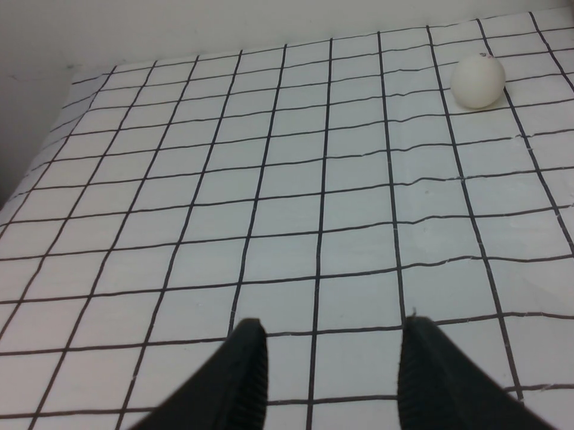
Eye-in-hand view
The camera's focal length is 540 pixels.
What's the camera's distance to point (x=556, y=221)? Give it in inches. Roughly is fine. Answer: That's 12 in.
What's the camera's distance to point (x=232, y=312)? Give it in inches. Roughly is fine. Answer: That's 11 in.
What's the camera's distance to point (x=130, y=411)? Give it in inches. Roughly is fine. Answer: That's 10 in.
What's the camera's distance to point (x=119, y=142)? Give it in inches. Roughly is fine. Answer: That's 17 in.
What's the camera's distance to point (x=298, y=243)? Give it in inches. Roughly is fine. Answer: That's 13 in.
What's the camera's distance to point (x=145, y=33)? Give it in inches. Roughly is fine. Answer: That's 21 in.
